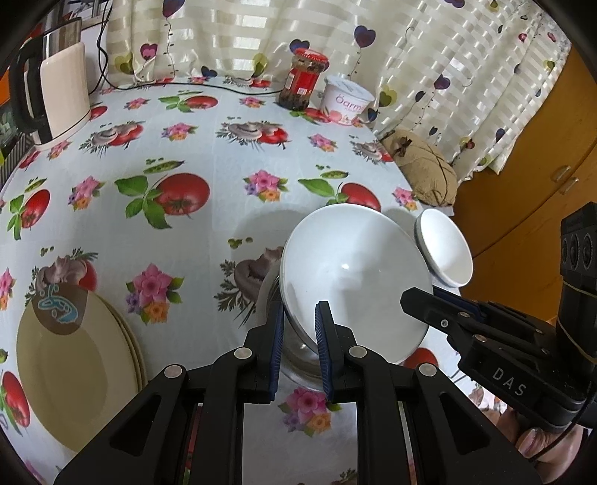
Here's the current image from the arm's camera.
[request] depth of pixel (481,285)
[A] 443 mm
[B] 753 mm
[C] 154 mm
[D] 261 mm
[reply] [B]
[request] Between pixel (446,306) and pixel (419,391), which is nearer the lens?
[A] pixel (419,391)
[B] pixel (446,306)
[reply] [A]
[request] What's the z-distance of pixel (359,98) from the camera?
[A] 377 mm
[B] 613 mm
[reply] [A]
